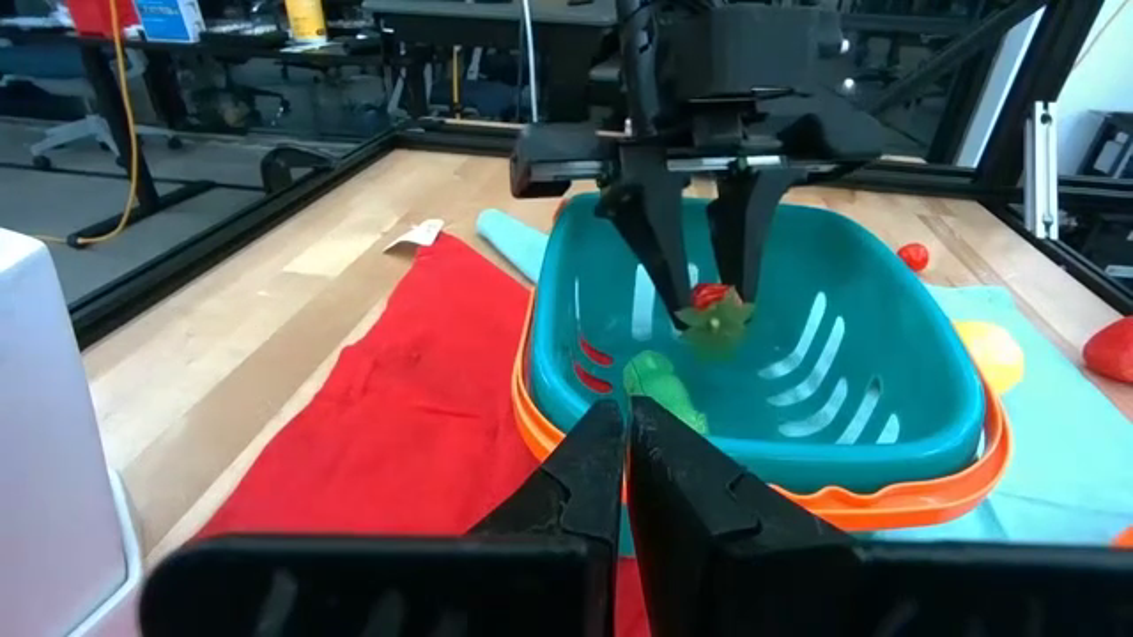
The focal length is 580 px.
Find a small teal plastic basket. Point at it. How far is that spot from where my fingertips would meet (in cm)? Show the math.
Where the fingertips would meet: pixel (625, 425), depth ≈ 11.0 cm
Small teal plastic basket: pixel (840, 404), depth ≈ 28.9 cm
Ahead = object depth - fingertip depth = 28.9 - 11.0 = 17.9 cm
Right of the fingertips ≈ 12.6 cm
Down from the fingertips ≈ 2.1 cm
Total distance = √(ahead² + right² + down²) = √(17.9² + 12.6² + 2.1²) = 22.0 cm
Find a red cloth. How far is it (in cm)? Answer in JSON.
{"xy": [399, 459], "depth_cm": 27.4}
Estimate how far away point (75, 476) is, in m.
0.174
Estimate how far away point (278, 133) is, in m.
3.577
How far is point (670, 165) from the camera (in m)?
0.263
